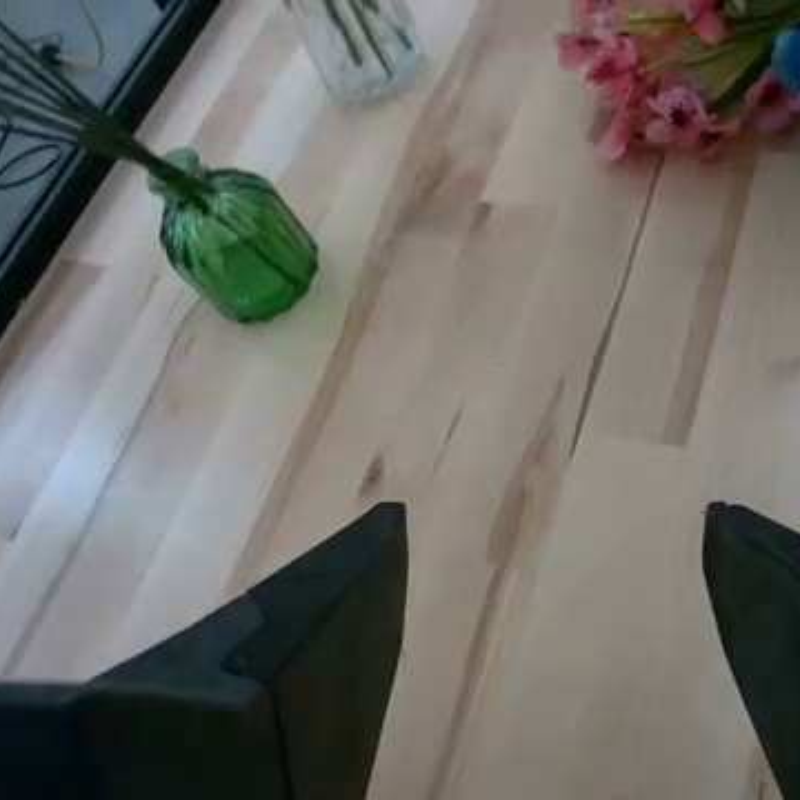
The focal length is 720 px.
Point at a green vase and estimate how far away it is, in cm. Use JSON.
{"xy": [243, 252], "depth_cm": 34.6}
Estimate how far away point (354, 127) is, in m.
0.43
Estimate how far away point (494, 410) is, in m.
0.32
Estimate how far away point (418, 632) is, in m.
0.28
